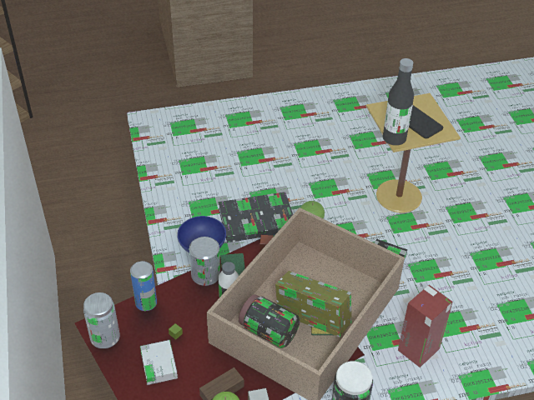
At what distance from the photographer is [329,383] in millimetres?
1915

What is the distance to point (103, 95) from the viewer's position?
362.5 centimetres

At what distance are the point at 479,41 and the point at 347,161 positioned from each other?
5.852 ft

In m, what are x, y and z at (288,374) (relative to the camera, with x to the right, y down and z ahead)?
(0.047, 0.390, 1.880)

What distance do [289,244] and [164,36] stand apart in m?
1.98

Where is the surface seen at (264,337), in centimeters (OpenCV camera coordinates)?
(-0.7, 32.0, 196.6)

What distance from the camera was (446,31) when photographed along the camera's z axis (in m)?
4.00

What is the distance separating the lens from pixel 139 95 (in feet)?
11.90

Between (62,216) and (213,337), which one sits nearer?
(213,337)

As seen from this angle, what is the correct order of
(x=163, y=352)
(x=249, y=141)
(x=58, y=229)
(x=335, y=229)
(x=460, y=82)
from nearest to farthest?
(x=163, y=352) → (x=335, y=229) → (x=249, y=141) → (x=460, y=82) → (x=58, y=229)

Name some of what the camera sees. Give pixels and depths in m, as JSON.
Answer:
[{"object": "jar", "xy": [352, 382], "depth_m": 1.791}, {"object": "box", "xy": [424, 325], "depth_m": 1.862}]

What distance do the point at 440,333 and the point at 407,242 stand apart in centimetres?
36.0

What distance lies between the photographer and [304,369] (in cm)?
182.5

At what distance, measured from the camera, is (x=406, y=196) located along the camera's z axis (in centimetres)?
234.6

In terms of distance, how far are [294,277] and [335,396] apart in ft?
1.02

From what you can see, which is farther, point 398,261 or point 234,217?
point 234,217

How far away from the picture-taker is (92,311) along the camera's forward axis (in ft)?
6.23

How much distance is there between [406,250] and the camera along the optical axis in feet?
7.15
